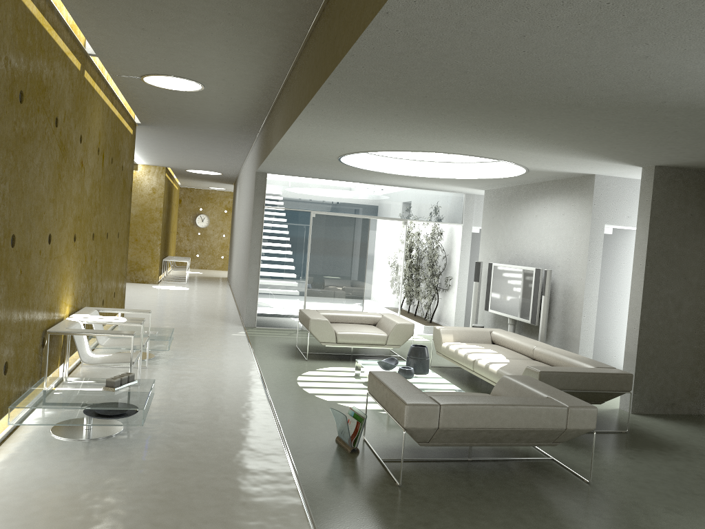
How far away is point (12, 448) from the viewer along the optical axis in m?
4.29

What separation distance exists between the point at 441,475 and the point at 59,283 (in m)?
3.86

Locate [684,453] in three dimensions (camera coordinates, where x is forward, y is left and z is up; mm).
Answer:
(5384, -2929, -1667)

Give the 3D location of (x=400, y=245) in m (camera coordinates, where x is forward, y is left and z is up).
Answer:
(11.17, -0.88, 0.35)

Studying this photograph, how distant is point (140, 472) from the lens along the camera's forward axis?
13.3ft

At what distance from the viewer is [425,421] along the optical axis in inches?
163

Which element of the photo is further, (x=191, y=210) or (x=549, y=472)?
(x=191, y=210)

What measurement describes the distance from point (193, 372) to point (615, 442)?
4.44m

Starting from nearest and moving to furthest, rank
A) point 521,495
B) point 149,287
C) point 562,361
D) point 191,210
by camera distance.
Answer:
point 521,495 → point 562,361 → point 149,287 → point 191,210

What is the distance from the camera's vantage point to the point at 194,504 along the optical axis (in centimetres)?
363

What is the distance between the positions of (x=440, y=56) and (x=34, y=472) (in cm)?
359

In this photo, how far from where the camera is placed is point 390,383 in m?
4.66

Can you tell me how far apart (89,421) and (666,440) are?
5.07m

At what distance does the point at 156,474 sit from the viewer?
403 cm

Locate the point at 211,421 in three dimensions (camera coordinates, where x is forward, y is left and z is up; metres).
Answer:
(5.23, 1.21, -1.35)

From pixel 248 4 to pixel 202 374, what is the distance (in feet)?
13.4

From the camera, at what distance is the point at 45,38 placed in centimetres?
470

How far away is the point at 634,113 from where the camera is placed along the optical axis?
4371 mm

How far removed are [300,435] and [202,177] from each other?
619 inches

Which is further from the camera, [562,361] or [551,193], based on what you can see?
[551,193]

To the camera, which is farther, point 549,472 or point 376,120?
point 376,120

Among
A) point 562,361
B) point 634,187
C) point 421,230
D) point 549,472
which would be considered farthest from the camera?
point 421,230

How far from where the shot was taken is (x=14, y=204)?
4254 mm
